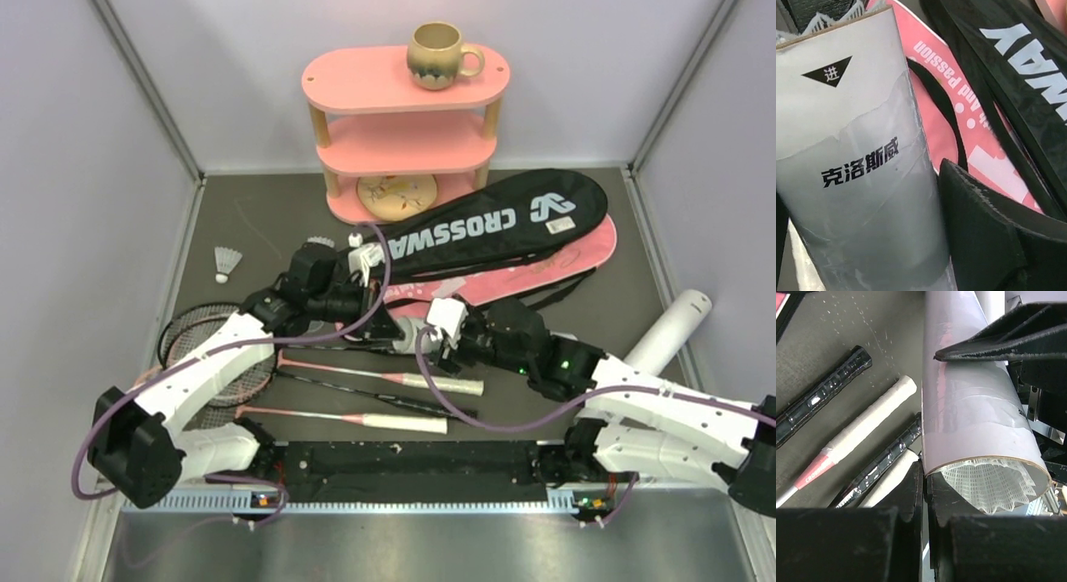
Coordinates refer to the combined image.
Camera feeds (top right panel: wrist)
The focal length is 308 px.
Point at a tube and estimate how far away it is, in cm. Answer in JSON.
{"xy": [854, 156], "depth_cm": 9.5}
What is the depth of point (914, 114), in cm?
10.8
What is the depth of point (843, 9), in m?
0.121
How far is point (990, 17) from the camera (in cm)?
38.8
